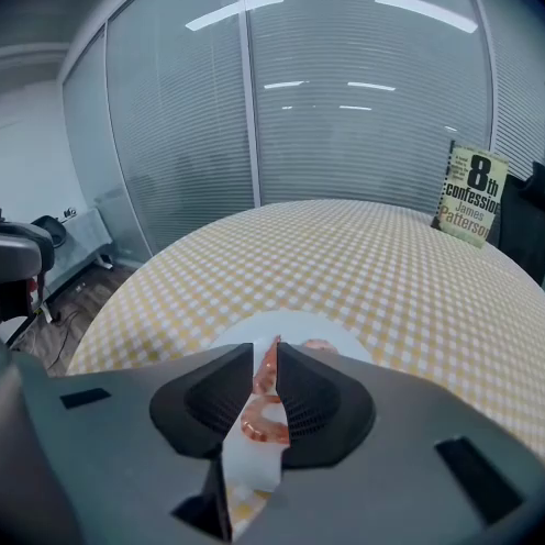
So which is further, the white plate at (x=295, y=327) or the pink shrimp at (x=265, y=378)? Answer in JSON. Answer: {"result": "white plate"}
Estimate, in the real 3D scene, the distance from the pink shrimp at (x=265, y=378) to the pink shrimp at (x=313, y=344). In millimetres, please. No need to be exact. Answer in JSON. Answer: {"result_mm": 53}
